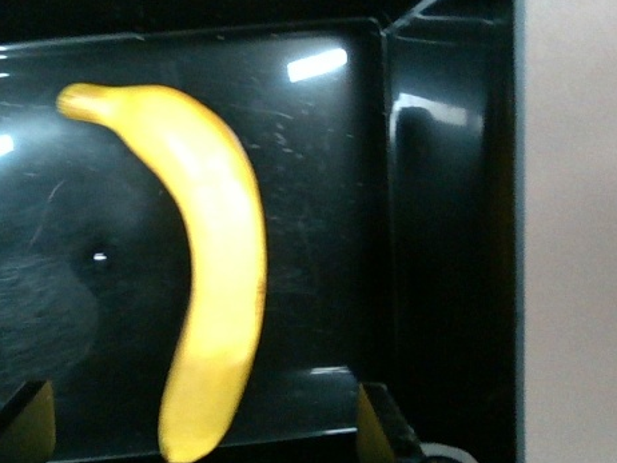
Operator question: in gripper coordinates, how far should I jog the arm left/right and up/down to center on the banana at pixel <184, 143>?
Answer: Left: 1.3 centimeters, then up: 8.8 centimeters
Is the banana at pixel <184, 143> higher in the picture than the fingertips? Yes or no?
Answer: Yes
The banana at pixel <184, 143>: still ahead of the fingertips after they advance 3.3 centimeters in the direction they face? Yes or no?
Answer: Yes
